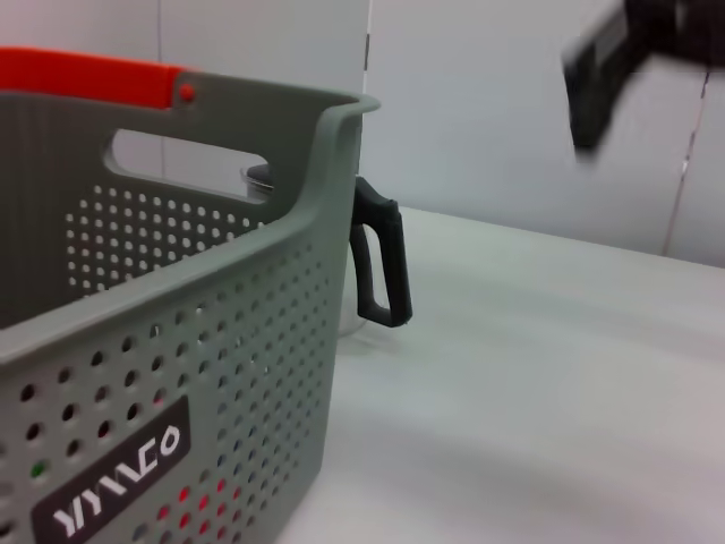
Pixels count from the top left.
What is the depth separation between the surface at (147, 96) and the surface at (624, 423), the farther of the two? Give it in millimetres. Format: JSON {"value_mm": 68}
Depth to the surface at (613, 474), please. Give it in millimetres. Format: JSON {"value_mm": 394}
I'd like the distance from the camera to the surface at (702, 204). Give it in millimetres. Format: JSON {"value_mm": 789}
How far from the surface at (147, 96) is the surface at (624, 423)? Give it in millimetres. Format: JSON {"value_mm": 350}
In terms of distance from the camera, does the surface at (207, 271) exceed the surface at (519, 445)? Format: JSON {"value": false}
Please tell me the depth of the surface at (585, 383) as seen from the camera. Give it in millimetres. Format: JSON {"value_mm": 491}
